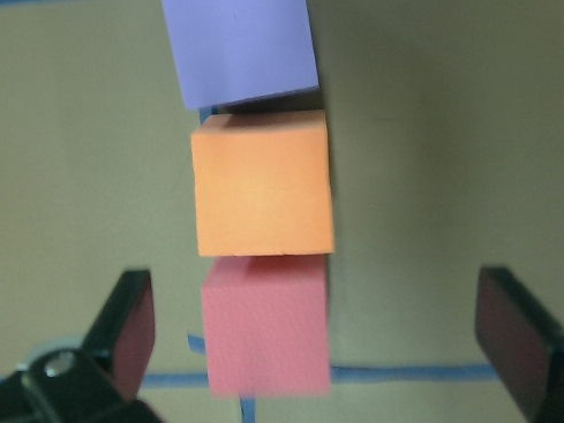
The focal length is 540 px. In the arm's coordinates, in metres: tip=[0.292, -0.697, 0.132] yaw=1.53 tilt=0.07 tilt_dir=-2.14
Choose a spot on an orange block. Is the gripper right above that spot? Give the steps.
Orange block: at (262, 186)
Where the gripper would land: (317, 201)
Error right in the picture ~ -0.024 m
Error up in the picture ~ 0.007 m
Picture right, in the arm's axes = (cos(yaw), sin(yaw)) = (cos(1.53), sin(1.53)) = (0.041, 0.999)
Picture up, in the arm's axes = (-sin(yaw), cos(yaw)) = (-0.999, 0.041)
Move = error right * picture right + error up * picture up = -0.024 * (0.041, 0.999) + 0.007 * (-0.999, 0.041) = (-0.008, -0.024) m
Goal = tip + move = (0.292, -0.697) + (-0.008, -0.024) = (0.284, -0.721) m
Length of the move = sqrt((-0.008)**2 + (-0.024)**2) = 0.025 m
Lined up (within 0.02 m)? 0.025 >= 0.02, so no
